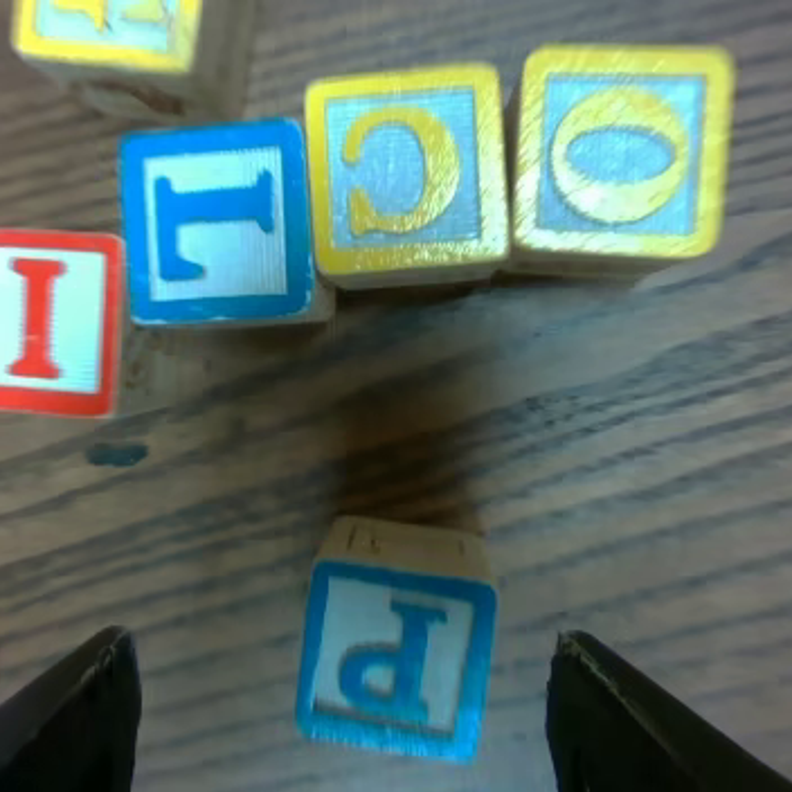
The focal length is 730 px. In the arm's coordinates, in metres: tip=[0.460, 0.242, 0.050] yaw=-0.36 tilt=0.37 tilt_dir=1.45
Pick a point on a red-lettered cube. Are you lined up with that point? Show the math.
Red-lettered cube: at (32, 320)
Going straight down, the gripper lands at: (351, 614)
Offset right in the picture ≈ -0.053 m
Offset up in the picture ≈ 0.046 m
Picture right, in the arm's axes = (cos(yaw), sin(yaw)) = (cos(-0.36), sin(-0.36)) = (0.936, -0.352)
Picture up, in the arm's axes = (-sin(yaw), cos(yaw)) = (0.352, 0.936)
Move = offset right * picture right + offset up * picture up = -0.053 * (0.936, -0.352) + 0.046 * (0.352, 0.936) = (-0.033, 0.062) m
Target = tip + move = (0.460, 0.242) + (-0.033, 0.062) = (0.427, 0.304) m
Distance to move = sqrt((-0.033)^2 + 0.062^2) = 0.070 m
Lined up (within 0.02 m)? 0.070 >= 0.02, so no
